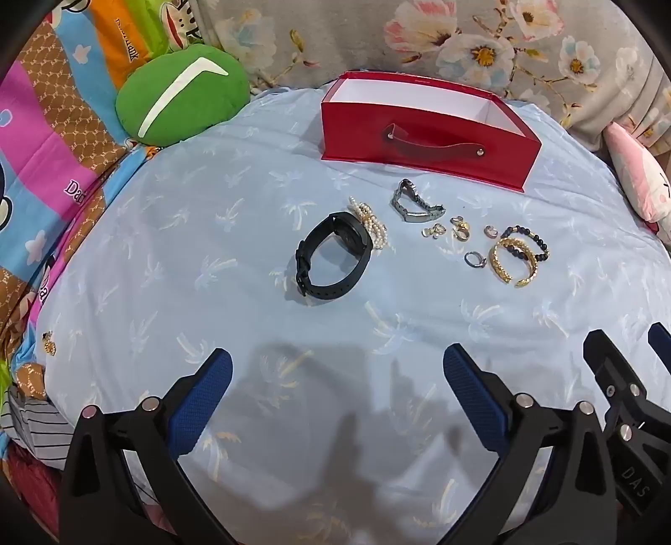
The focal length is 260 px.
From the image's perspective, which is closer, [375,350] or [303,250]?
[375,350]

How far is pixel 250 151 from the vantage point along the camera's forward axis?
394 millimetres

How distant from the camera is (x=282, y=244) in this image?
0.265 metres

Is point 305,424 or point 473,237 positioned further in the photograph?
point 473,237

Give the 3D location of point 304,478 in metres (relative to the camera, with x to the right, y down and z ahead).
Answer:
(-0.022, 0.147, 0.140)

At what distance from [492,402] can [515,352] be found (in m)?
0.162

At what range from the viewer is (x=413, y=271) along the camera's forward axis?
23.8 cm

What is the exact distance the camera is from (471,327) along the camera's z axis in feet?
0.658

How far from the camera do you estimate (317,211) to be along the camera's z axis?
29.1cm

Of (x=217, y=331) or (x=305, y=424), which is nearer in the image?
(x=305, y=424)

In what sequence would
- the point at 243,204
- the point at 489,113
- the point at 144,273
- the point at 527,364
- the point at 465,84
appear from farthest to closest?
1. the point at 465,84
2. the point at 489,113
3. the point at 243,204
4. the point at 144,273
5. the point at 527,364

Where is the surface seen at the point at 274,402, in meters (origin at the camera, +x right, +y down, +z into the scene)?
(-0.046, 0.099, 0.175)

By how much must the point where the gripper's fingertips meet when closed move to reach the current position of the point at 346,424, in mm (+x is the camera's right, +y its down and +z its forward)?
(8, 76, 34)

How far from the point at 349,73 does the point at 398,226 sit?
0.397 metres

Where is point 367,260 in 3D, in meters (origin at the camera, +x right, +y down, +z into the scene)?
(0.029, -0.011, 0.229)

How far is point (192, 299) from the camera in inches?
9.01

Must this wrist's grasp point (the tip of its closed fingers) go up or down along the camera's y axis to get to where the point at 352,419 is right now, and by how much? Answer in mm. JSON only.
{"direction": "down", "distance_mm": 72}

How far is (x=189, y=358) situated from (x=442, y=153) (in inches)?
14.34

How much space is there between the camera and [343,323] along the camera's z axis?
0.212m

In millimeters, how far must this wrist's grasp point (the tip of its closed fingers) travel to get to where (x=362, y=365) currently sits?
73

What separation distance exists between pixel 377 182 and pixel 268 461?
32.4 centimetres

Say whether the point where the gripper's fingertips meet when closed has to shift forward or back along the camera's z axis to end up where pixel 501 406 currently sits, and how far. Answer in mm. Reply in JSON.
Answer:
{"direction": "back", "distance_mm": 69}

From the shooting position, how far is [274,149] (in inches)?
15.35

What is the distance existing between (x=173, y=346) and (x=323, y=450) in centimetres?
16.0

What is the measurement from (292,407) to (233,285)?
0.129 metres

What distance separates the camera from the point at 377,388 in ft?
0.586

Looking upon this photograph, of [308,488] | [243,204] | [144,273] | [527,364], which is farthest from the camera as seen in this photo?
[243,204]
